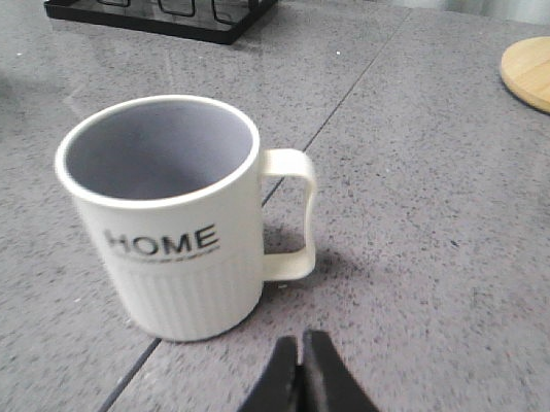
- I'm about to grab the cup. How wide is it in cm? Leave out the unit.
= 9.6
- How far into the scene is the cup, counting from the camera in cm? Leave out the unit.
= 25.3
